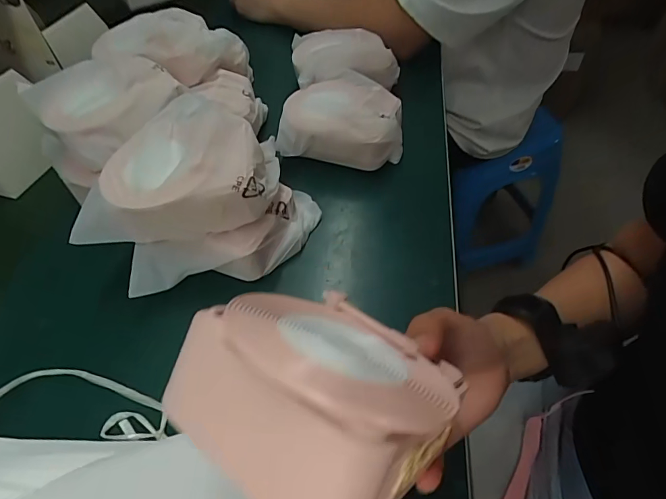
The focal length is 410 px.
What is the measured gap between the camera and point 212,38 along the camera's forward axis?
0.514 metres

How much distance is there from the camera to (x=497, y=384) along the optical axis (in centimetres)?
27.1

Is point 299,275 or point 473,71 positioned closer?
point 299,275

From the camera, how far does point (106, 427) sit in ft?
1.040

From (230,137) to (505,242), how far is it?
947 millimetres

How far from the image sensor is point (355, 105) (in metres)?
0.468

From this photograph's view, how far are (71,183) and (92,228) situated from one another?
0.384 feet

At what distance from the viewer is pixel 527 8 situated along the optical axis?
61.2cm

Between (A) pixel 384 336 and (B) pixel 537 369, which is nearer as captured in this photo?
(A) pixel 384 336

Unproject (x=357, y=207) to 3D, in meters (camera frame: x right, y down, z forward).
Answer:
(0.028, -0.047, 0.447)

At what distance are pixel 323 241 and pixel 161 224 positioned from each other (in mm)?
157

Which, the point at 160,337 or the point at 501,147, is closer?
the point at 160,337

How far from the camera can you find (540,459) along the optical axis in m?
0.396

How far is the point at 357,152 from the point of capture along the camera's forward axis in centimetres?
46.2

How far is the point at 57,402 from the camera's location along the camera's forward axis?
0.330 meters

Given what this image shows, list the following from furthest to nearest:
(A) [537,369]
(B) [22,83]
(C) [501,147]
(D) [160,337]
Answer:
1. (C) [501,147]
2. (B) [22,83]
3. (D) [160,337]
4. (A) [537,369]

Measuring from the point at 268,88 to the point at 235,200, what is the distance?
85.2cm

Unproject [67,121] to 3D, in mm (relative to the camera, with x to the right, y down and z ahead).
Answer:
(-258, -125, 397)

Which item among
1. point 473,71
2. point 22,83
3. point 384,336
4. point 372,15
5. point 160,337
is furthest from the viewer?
point 473,71

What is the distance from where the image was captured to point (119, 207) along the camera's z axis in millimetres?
329

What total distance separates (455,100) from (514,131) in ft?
0.520

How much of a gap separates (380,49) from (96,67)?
0.338 m

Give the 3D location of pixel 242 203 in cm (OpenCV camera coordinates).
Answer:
(-7.7, -4.0, 34.8)
